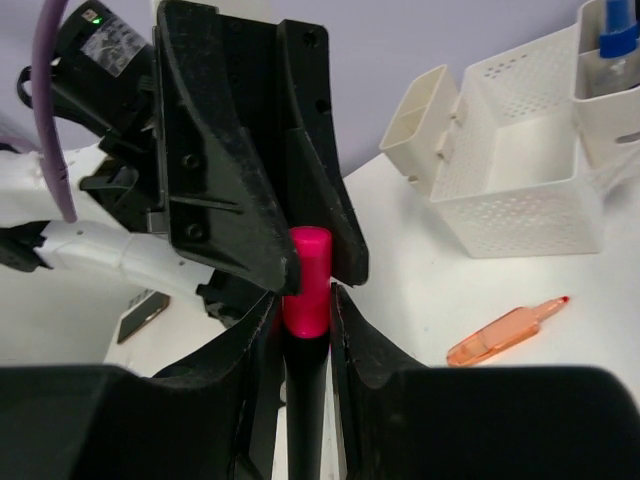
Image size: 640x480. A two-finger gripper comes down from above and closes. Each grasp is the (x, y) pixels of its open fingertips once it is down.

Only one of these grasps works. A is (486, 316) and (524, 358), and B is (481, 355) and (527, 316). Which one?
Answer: A

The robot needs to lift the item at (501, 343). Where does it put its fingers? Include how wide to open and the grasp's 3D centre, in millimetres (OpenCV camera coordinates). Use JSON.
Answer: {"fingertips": [[495, 313], [522, 355]], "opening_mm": 46, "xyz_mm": [165, 80, 347]}

